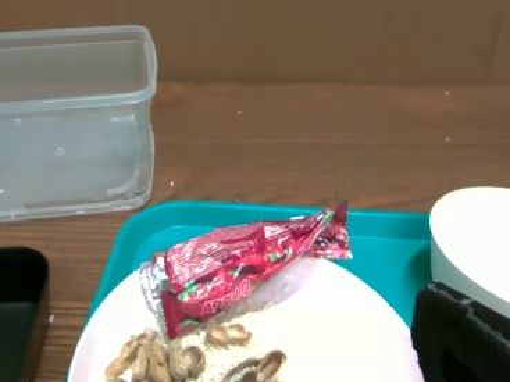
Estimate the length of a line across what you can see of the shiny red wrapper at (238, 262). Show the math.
Actual size ≈ 13.8 cm
Endpoints: (149, 304), (346, 212)
Size in pixels = √((346 - 149)² + (304 - 212)²) = 217 px
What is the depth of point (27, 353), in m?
0.232
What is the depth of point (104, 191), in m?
0.378
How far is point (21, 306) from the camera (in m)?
0.292
